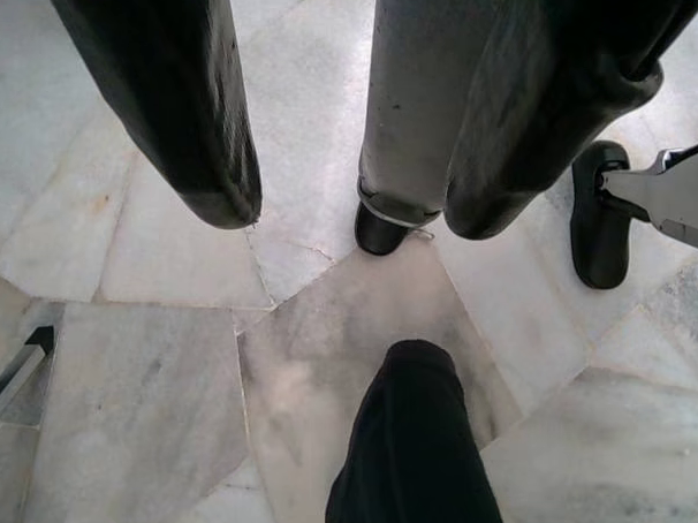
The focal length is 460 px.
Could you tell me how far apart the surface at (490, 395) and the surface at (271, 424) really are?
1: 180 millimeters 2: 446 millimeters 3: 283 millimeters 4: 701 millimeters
3: 283 millimeters
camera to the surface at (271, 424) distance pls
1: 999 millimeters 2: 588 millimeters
2: 588 millimeters
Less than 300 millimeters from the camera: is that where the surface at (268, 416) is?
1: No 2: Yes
1: No
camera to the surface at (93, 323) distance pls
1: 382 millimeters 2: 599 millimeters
2: 599 millimeters
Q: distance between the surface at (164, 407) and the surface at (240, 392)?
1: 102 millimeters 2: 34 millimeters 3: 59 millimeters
1: 102 millimeters
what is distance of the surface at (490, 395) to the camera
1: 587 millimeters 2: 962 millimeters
1: 587 millimeters
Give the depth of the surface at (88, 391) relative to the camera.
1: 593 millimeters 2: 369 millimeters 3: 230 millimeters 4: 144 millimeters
1: 593 millimeters
